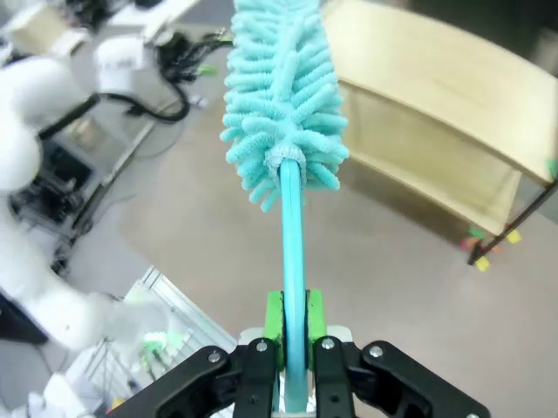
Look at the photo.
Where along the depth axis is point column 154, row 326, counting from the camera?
0.738 meters
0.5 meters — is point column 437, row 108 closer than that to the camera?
yes
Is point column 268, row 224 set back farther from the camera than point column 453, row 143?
yes
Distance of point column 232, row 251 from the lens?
0.719 meters
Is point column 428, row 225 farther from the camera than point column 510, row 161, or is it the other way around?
point column 428, row 225
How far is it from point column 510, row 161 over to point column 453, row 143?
0.210 meters
